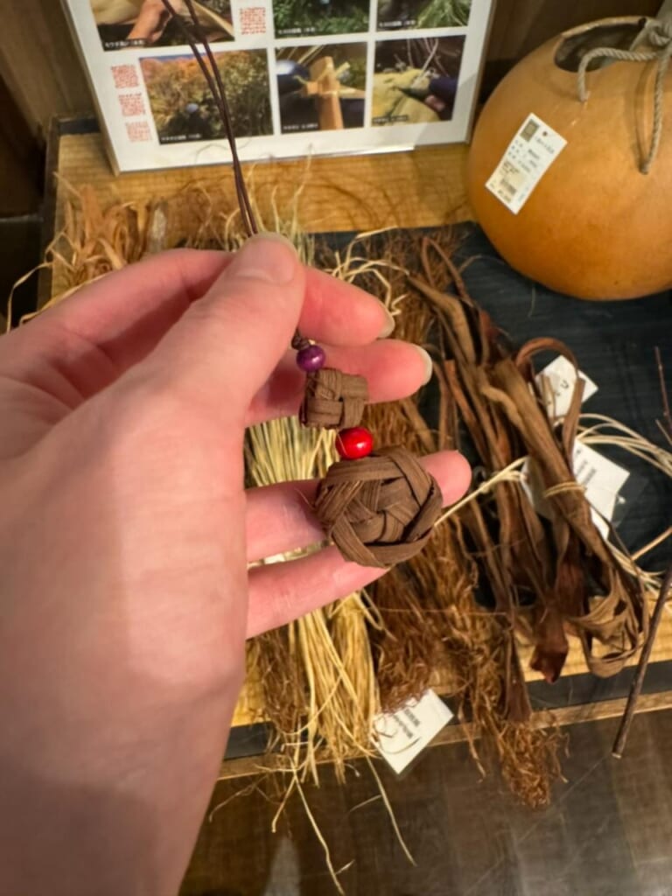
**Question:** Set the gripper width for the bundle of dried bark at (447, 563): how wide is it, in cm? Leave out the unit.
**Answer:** 10.1

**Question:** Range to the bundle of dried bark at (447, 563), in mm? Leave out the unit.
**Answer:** 573

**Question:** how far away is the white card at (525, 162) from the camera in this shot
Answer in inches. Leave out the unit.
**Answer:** 23.6

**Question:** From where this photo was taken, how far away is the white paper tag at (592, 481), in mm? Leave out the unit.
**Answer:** 620

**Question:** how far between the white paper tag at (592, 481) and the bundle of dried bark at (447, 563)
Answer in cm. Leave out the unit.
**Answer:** 11.4

